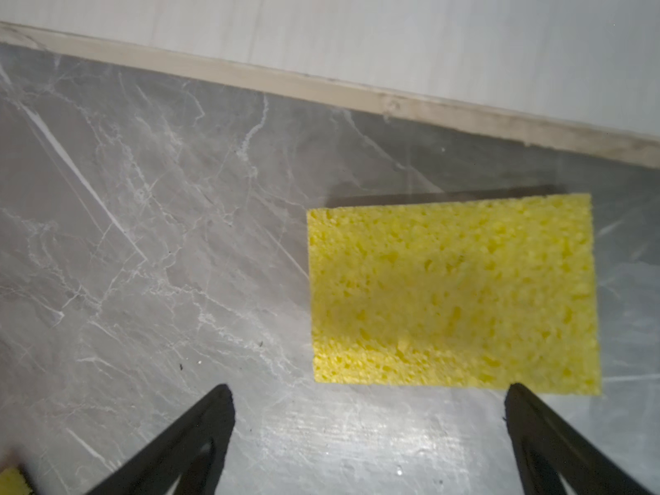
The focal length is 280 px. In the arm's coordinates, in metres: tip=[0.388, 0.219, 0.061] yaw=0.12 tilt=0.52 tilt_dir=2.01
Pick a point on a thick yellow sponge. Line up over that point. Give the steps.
Thick yellow sponge: pixel (453, 291)
Spot straight below the gripper: (383, 361)
Offset right in the image ~ 0.032 m
Offset up in the image ~ 0.030 m
Image right, in the arm's axes = (cos(yaw), sin(yaw)) = (cos(0.12), sin(0.12)) = (0.993, 0.120)
Image up, in the arm's axes = (-sin(yaw), cos(yaw)) = (-0.120, 0.993)
Move = offset right * image right + offset up * image up = 0.032 * (0.993, 0.120) + 0.030 * (-0.120, 0.993) = (0.028, 0.034) m
New position = tip + move = (0.388, 0.219) + (0.028, 0.034) = (0.416, 0.253) m
Length of the move = sqrt(0.028**2 + 0.034**2) = 0.044 m
Lined up before moving (within 0.02 m)? 0.044 >= 0.02, so no
